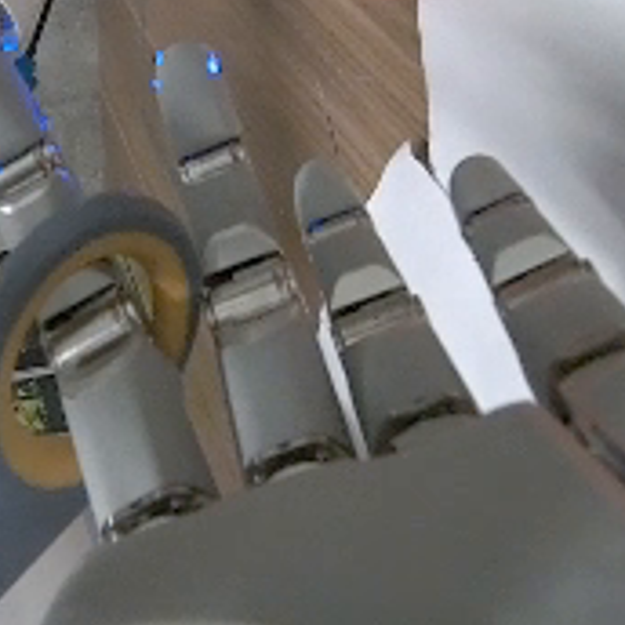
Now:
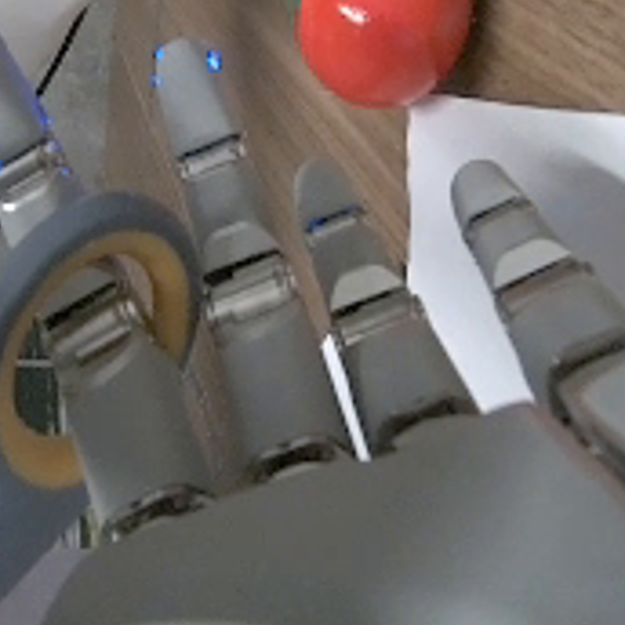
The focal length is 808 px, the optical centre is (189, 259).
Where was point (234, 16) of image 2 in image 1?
out of view
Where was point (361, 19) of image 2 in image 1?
out of view
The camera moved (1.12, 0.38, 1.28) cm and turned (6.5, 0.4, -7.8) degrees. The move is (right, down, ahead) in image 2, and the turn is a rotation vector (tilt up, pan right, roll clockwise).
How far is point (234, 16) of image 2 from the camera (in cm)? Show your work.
Match in image 1: out of view, so can't triangulate
Estimated depth ~ 50.4 cm
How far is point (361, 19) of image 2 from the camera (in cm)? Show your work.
Match in image 1: out of view, so can't triangulate
Estimated depth ~ 23.8 cm
